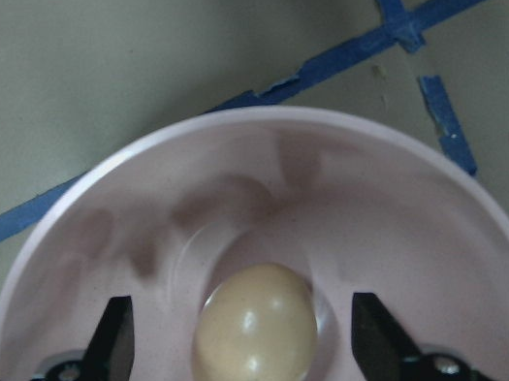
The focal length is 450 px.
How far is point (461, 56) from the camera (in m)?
0.17
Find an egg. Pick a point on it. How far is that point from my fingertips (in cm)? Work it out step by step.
Where the fingertips would meet: pixel (239, 314), depth ≈ 16.0 cm
Egg: pixel (255, 335), depth ≈ 15.3 cm
Ahead = object depth − fingertip depth = 15.3 − 16.0 = -0.7 cm
Right of the fingertips ≈ 0.5 cm
Down from the fingertips ≈ 0.4 cm
Distance = √(ahead² + right² + down²) = √((-0.7)² + 0.5² + 0.4²) = 0.9 cm
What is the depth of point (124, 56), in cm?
17.4
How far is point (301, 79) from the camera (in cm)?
17.5
